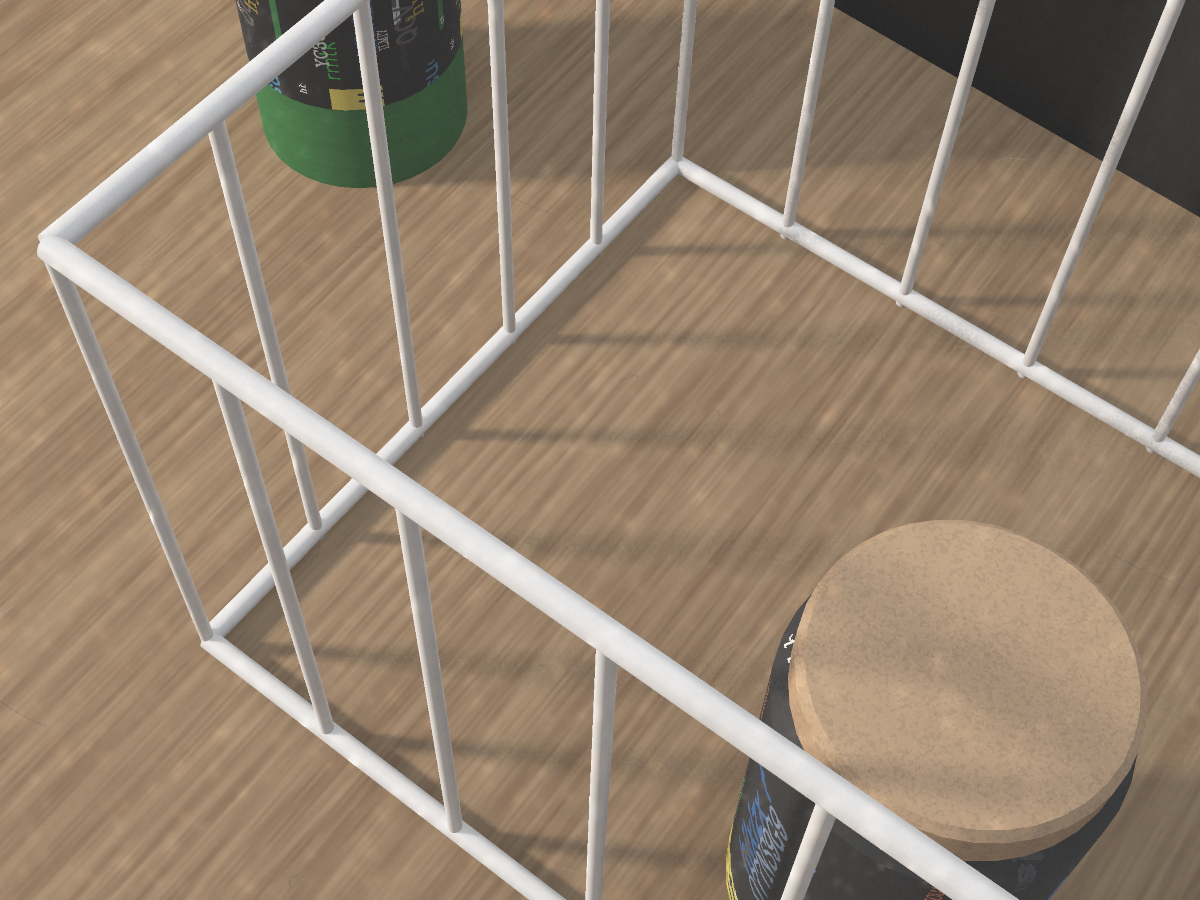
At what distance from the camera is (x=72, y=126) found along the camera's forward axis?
619 millimetres

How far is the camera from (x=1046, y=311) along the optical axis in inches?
21.15

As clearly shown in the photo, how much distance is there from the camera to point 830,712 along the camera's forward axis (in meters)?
0.35

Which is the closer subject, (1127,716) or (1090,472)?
(1127,716)

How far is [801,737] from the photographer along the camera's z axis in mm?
357

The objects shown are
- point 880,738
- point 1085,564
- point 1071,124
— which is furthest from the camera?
point 1071,124

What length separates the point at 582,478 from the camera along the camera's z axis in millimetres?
544

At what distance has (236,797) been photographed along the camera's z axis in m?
0.48

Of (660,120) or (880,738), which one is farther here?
(660,120)

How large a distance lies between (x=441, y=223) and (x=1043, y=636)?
30.7cm

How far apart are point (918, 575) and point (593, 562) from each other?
6.94 inches

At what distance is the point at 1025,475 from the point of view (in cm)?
54.8

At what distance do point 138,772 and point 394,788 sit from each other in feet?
0.25

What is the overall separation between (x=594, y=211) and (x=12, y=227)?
20.6cm

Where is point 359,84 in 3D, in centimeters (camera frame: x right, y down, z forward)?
(-8.0, -12.2, 56.2)

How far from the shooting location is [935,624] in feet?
1.18

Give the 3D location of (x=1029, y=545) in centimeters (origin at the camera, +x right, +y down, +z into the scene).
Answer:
(9.4, 2.1, 37.1)

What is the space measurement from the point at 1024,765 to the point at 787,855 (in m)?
0.07

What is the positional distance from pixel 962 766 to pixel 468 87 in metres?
0.37

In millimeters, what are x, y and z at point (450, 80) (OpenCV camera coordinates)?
(-52, -129, 591)

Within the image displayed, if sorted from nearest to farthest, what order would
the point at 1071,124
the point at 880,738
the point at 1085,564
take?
the point at 880,738
the point at 1085,564
the point at 1071,124

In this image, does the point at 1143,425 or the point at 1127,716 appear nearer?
the point at 1127,716

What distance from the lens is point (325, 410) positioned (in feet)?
1.82
